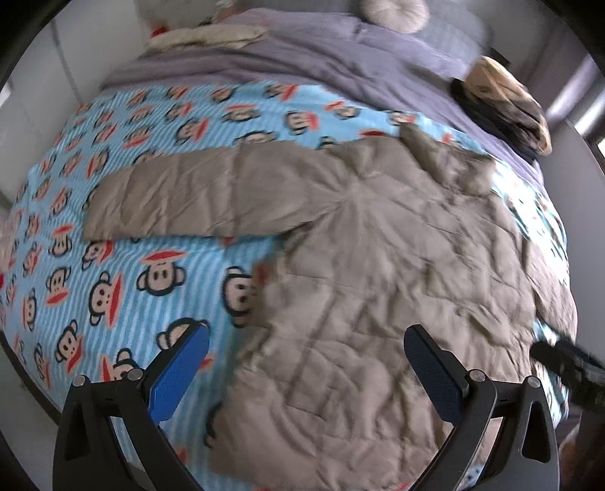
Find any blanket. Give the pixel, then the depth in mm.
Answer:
(125, 287), 243 millimeters
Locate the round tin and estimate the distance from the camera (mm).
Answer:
Round tin not visible.
